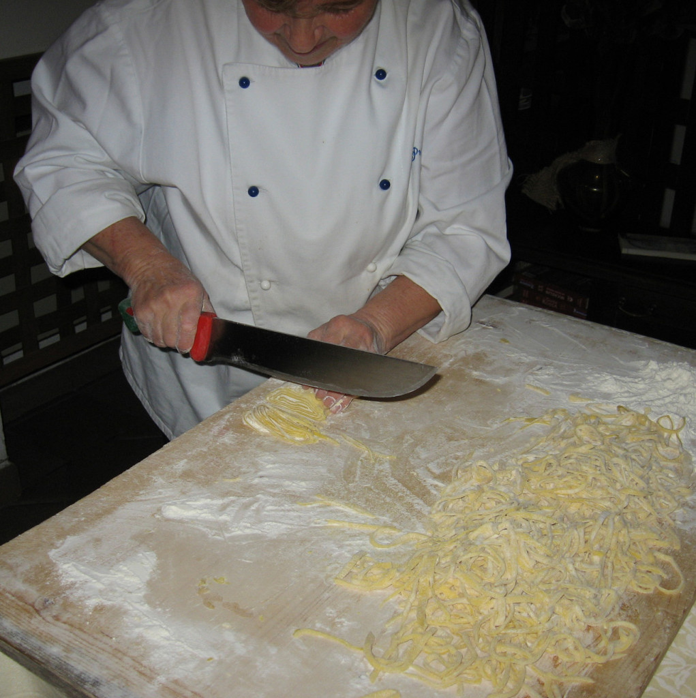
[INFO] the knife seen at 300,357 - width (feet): 0.2
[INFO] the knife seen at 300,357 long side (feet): 1.3
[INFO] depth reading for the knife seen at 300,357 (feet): 4.2
